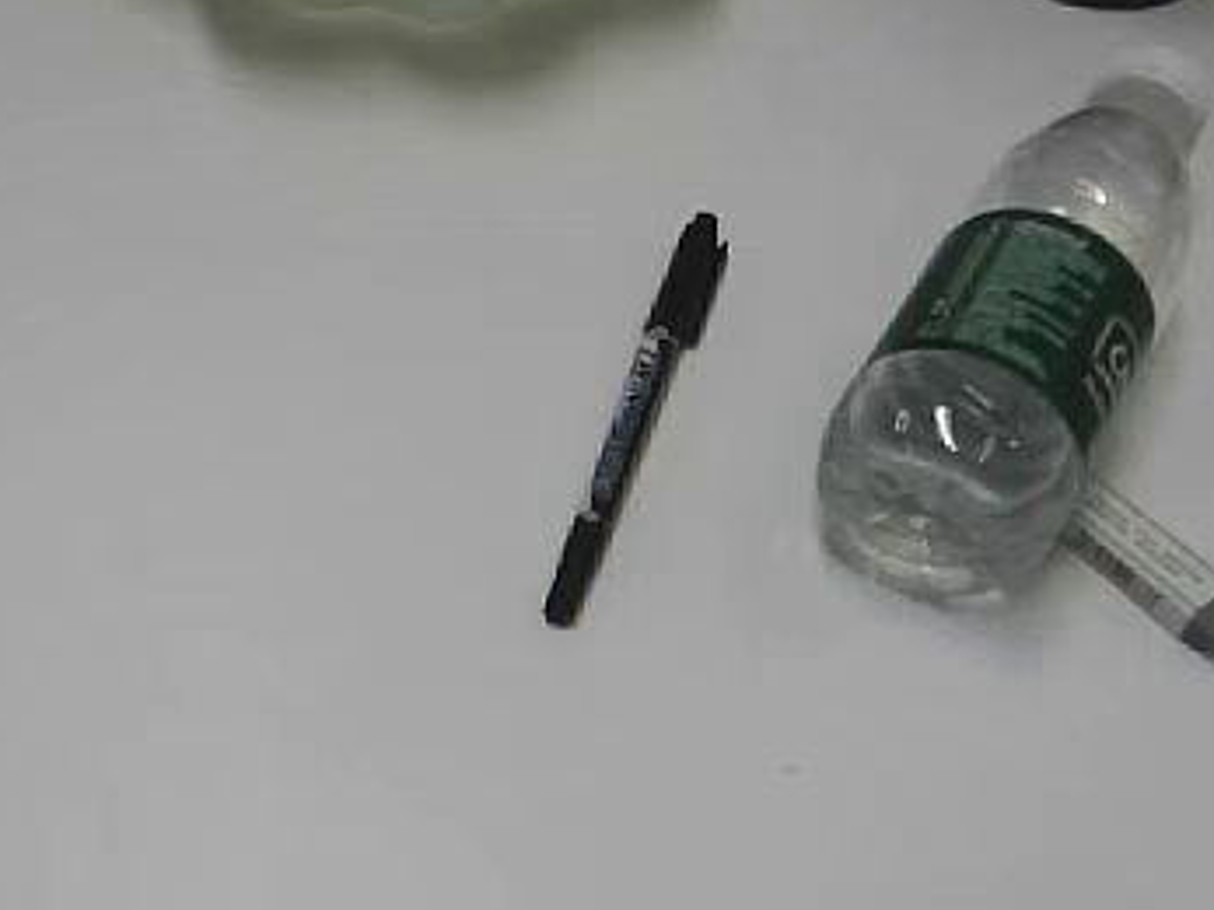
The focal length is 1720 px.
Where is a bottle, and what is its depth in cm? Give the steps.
Pixel: (956, 449)
Edge pixels: (927, 267), (1134, 370)
Size in pixels = √((1134 − 927)² + (370 − 267)²) = 231 px
Real size ≈ 5.5 cm
Distance = focal length × real size ÷ size in pixels = 1720 × 5.5 ÷ 231 = 41.0 cm
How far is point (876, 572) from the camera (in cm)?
42.6
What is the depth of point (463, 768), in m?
0.393
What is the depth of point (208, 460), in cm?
44.2
